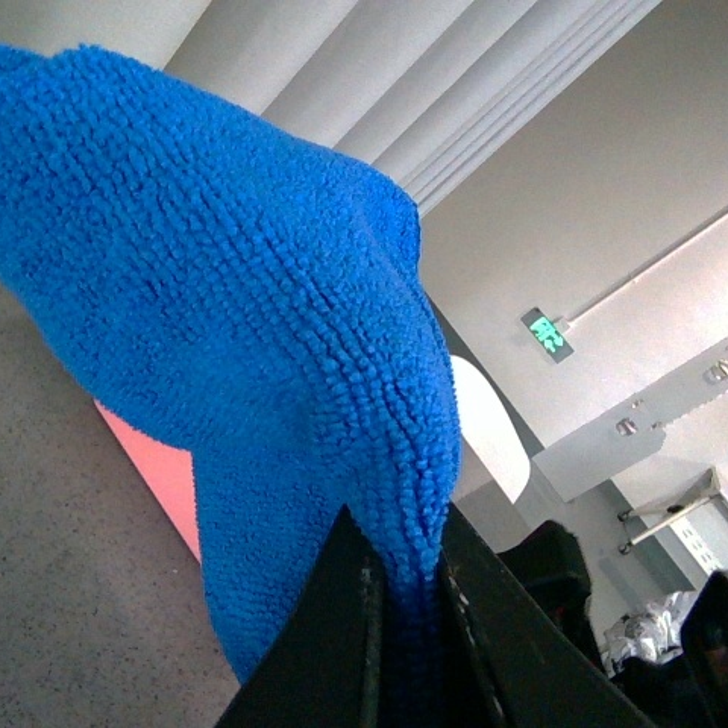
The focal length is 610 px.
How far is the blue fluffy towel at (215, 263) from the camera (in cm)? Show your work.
Physical size ≈ 9.4 cm
Endpoints: (81, 48), (436, 616)
Size in pixels = √((436 - 81)² + (616 - 48)²) = 670 px
Distance = focal length × physical size / size in pixels = 610 × 9.4 / 670 = 8.6 cm
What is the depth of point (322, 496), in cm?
9.5
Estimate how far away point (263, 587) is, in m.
0.122
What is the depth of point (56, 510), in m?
0.445
